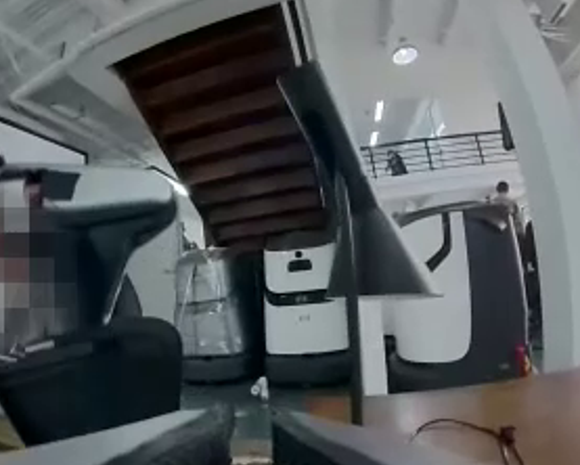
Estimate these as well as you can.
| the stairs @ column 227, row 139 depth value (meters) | 2.60 |
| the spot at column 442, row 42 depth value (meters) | 6.10 |
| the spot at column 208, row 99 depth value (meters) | 2.35 |
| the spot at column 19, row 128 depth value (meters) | 0.92 |
